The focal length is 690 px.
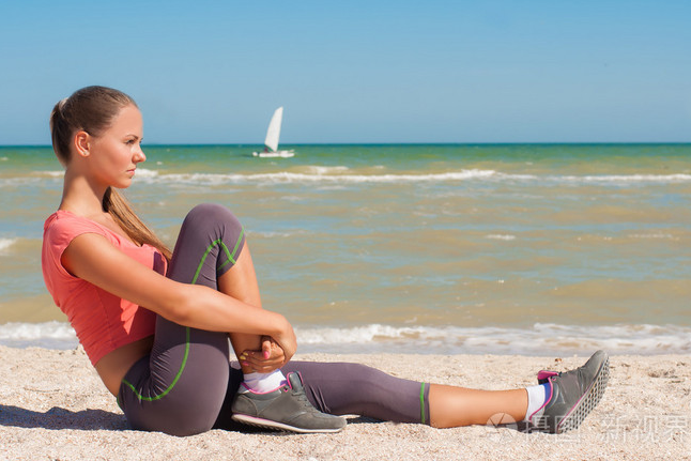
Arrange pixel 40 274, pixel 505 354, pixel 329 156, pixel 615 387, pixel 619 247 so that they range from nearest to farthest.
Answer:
pixel 615 387 → pixel 505 354 → pixel 40 274 → pixel 619 247 → pixel 329 156

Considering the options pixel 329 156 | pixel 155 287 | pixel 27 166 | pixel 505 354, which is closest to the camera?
pixel 155 287

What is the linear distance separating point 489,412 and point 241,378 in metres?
0.95

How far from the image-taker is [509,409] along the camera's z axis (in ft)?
8.73

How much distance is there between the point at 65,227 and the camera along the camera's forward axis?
2.19 metres

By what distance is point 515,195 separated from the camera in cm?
1572

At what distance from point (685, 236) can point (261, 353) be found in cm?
777

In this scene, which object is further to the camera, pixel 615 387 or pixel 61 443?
pixel 615 387

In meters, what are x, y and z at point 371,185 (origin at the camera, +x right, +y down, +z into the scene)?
(0.76, -1.30, 19.97)

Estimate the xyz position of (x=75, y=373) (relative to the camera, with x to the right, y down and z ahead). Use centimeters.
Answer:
(-144, 76, 370)

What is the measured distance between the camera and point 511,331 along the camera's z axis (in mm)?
4993

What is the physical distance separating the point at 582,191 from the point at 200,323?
15.9m

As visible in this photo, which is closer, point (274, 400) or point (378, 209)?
point (274, 400)

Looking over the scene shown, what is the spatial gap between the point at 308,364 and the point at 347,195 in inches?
523

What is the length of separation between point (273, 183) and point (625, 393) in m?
18.4

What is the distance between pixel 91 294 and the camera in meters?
2.32

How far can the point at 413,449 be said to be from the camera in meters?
2.42

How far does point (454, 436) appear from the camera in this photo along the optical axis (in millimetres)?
2564

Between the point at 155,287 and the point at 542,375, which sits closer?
the point at 155,287

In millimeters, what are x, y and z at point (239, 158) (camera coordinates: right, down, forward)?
(-5900, -3974, 38415)

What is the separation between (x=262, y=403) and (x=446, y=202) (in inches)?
452

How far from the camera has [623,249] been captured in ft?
25.9

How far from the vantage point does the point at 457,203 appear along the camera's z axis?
1344 cm
